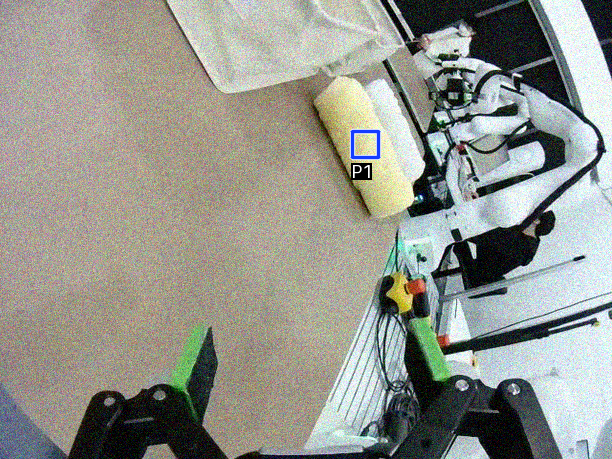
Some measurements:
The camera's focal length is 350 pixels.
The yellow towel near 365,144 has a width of 8.2 cm.
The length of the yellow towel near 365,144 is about 21.9 cm.
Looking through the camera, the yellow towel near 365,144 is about 49.0 cm away.
